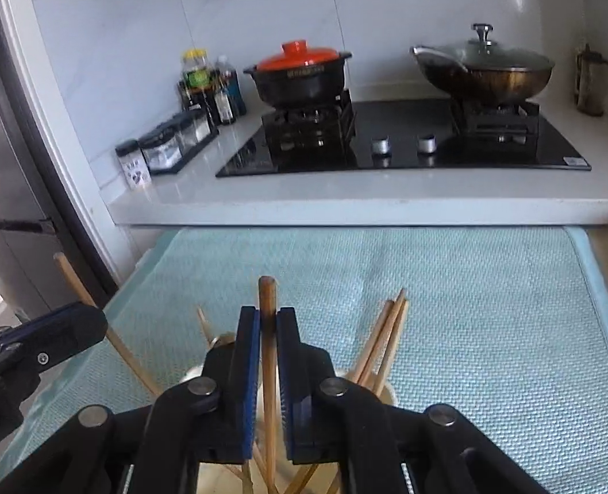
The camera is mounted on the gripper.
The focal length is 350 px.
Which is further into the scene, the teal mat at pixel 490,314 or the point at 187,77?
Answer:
My answer is the point at 187,77.
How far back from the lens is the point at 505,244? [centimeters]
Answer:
About 47.3 cm.
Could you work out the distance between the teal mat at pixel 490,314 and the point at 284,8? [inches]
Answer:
The distance is about 37.3 in.
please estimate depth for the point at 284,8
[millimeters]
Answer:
Around 859 mm.
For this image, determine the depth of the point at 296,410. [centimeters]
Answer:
The point at 296,410 sits about 7.5 cm away.
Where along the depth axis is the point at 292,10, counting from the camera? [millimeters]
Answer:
860 mm.
